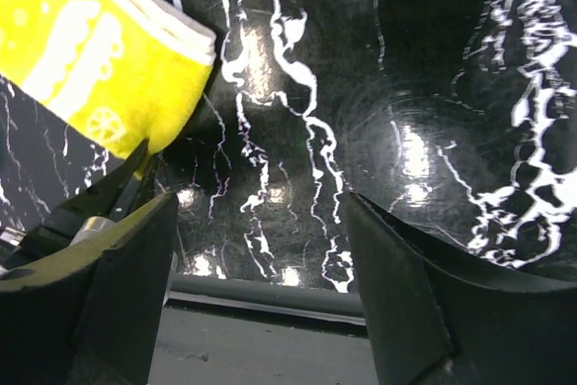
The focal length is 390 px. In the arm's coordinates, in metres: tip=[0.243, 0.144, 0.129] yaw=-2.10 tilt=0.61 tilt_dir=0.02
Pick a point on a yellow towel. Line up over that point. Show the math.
Yellow towel: pixel (104, 52)
Spot straight below the gripper: (325, 120)
Error right in the picture ~ -0.157 m
Error up in the picture ~ 0.041 m
Picture right, in the arm's axes = (cos(yaw), sin(yaw)) = (cos(-2.10), sin(-2.10)) = (-0.505, -0.863)
Picture up, in the arm's axes = (-sin(yaw), cos(yaw)) = (0.863, -0.505)
Move = error right * picture right + error up * picture up = -0.157 * (-0.505, -0.863) + 0.041 * (0.863, -0.505) = (0.115, 0.115) m
Goal = tip + move = (0.243, 0.144) + (0.115, 0.115) = (0.358, 0.259) m
Distance to move = sqrt(0.115**2 + 0.115**2) = 0.163 m
Lined up before moving (within 0.02 m)? 0.163 >= 0.02, so no
